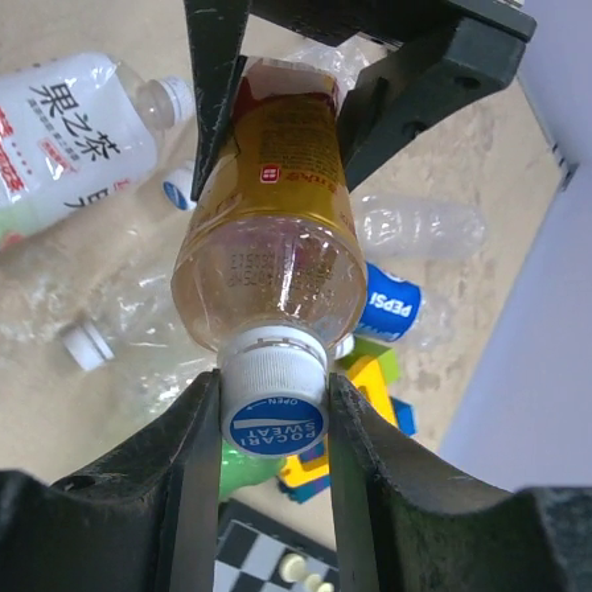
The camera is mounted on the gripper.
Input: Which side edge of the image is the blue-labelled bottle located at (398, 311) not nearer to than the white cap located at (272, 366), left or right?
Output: left
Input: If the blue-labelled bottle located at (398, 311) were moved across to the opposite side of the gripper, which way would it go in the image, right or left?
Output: left
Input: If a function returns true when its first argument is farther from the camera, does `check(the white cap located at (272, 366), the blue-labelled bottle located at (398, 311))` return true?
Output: no
